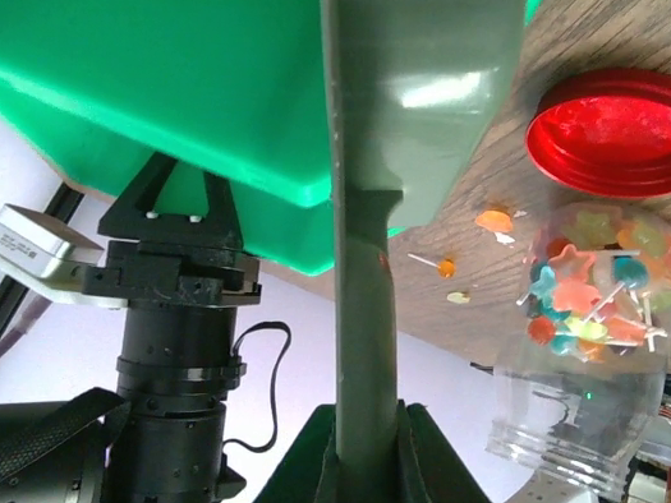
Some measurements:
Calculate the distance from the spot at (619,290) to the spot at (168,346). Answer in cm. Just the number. 21.5
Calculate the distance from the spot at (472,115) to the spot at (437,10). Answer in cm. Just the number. 1.7
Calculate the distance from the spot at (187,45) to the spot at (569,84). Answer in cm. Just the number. 12.9
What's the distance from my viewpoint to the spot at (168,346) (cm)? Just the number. 24.9
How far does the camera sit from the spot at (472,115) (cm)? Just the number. 7.4
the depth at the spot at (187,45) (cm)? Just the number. 15.6
